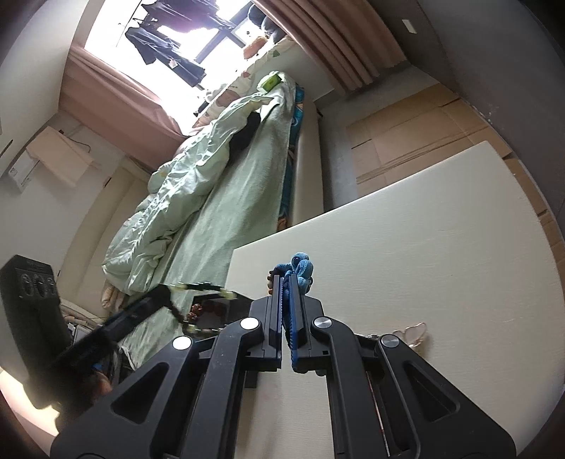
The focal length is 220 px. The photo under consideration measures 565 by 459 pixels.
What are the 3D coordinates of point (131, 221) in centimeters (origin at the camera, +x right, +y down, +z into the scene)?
(-105.3, -3.5, 124.2)

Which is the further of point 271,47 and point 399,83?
point 271,47

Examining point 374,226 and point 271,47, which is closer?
point 374,226

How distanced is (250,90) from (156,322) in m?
1.64

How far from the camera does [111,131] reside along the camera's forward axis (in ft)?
5.38

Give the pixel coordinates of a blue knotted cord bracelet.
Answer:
(300, 270)

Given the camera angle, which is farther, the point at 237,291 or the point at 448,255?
the point at 237,291

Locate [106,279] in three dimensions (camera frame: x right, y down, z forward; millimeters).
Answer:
(-1260, 380, 1133)

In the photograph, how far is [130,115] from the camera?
1.48 metres

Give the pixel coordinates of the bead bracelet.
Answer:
[205,307]

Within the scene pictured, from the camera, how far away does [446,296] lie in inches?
5.26

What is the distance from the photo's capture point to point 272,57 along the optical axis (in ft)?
3.99

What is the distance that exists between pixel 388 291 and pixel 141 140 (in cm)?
240.5

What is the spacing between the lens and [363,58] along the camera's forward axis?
1.02 metres

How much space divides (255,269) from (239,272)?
0.137 ft

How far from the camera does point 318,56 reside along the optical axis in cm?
108.3

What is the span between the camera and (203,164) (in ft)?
2.37

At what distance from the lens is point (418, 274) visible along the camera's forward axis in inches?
6.42

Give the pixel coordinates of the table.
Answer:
[424, 247]

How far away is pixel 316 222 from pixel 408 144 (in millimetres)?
789
